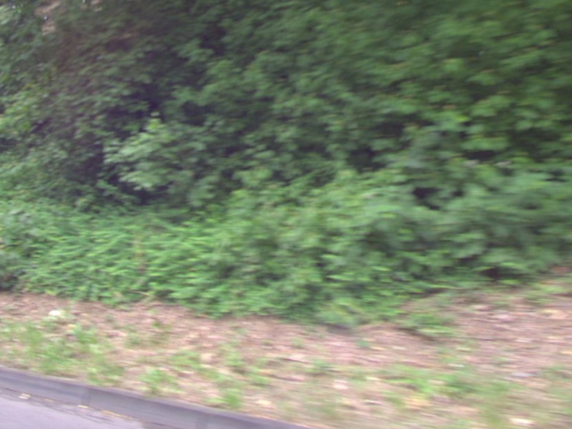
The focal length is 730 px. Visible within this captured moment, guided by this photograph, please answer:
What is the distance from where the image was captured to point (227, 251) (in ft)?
21.0

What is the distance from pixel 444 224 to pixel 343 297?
3.16 ft

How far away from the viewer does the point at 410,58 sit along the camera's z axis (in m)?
6.67

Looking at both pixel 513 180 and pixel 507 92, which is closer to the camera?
pixel 513 180

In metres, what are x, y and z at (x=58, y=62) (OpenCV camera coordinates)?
(-2.87, -1.88, 8.87)

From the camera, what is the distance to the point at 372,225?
19.9 ft

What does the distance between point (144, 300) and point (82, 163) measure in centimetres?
244

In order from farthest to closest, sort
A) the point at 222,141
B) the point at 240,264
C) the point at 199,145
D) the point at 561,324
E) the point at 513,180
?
the point at 222,141, the point at 199,145, the point at 240,264, the point at 513,180, the point at 561,324

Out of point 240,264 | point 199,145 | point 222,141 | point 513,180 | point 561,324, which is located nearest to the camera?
point 561,324

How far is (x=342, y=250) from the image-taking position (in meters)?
6.48

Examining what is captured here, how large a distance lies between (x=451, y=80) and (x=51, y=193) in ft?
17.1

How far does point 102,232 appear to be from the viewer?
7927 mm

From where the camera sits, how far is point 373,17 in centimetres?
736

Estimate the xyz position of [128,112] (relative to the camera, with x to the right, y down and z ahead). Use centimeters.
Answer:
(-175, -110, 799)

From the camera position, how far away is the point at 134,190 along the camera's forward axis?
8.43 metres

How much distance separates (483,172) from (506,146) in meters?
0.63

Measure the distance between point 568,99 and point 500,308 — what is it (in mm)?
1874

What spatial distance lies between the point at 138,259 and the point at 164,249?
34 centimetres

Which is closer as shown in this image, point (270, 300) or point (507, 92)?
point (270, 300)

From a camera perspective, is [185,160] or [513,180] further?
[185,160]

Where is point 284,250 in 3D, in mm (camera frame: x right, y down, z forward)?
(-32, 299, 6465)

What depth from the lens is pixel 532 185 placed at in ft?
19.2

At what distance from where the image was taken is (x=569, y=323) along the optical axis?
5.44 meters
